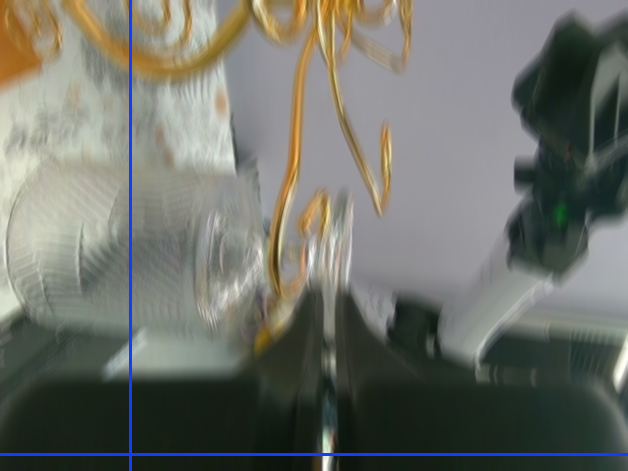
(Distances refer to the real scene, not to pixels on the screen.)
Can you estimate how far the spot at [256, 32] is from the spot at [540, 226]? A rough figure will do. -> about 57 cm
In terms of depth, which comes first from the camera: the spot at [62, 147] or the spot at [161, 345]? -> the spot at [62, 147]
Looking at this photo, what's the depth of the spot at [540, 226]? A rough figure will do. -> about 40 cm
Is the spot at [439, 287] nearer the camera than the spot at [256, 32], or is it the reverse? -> the spot at [256, 32]
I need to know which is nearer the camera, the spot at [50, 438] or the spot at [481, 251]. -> the spot at [50, 438]
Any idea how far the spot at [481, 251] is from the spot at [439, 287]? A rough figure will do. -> about 12 cm
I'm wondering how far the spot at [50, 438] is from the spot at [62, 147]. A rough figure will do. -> about 48 cm
